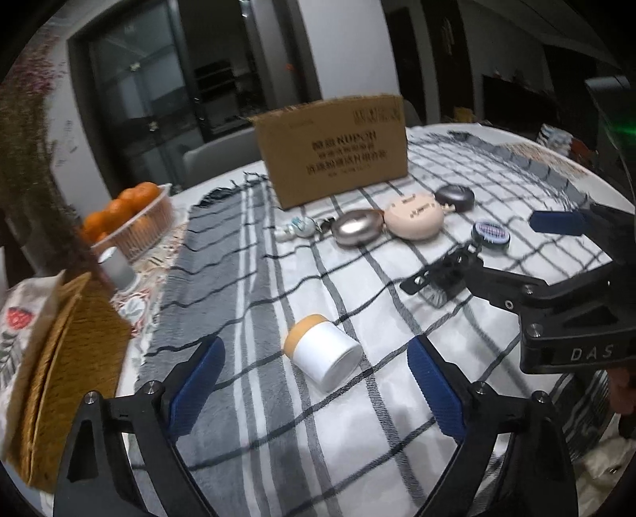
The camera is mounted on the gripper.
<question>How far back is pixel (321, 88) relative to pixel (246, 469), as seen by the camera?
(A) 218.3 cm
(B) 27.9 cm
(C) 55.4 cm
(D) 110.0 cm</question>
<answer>D</answer>
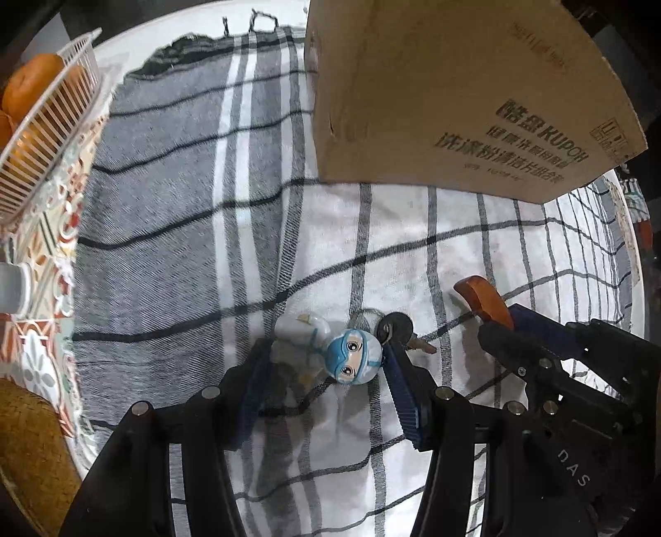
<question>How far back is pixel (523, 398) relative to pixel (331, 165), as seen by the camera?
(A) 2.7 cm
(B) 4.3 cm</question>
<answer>A</answer>
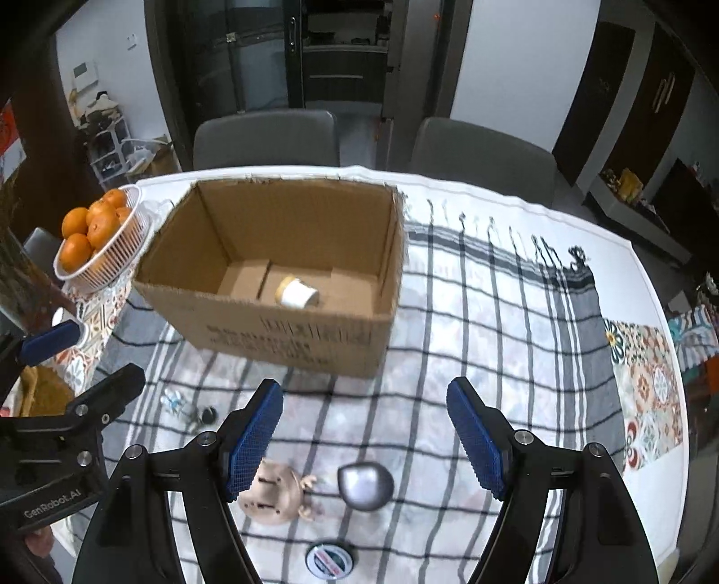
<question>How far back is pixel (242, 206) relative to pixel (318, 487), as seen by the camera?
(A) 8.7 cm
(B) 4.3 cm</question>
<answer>B</answer>
